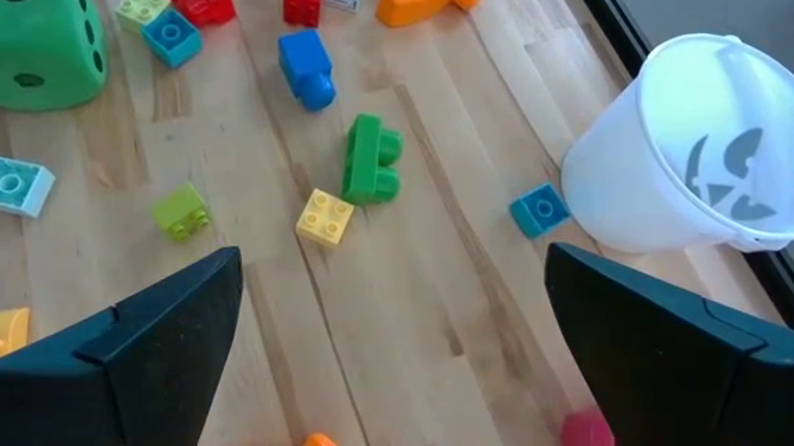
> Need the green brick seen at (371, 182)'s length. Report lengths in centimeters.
~6.6 cm.
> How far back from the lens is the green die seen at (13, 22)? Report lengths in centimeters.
~27.7 cm.
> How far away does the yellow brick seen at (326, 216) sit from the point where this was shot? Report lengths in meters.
~0.324 m.
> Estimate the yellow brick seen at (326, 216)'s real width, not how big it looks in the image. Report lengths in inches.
~1.2 in.
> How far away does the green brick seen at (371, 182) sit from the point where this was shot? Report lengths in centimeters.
~32.7 cm.
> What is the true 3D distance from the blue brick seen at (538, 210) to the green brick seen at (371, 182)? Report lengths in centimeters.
~13.4 cm.
